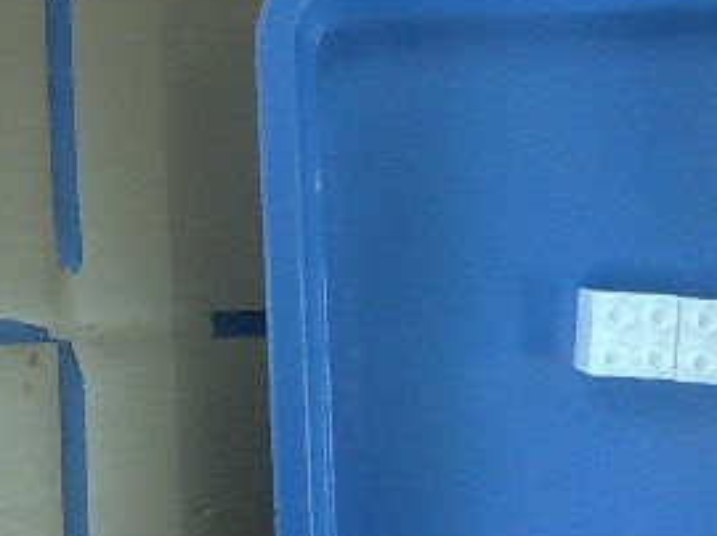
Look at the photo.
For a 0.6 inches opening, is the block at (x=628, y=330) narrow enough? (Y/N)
N
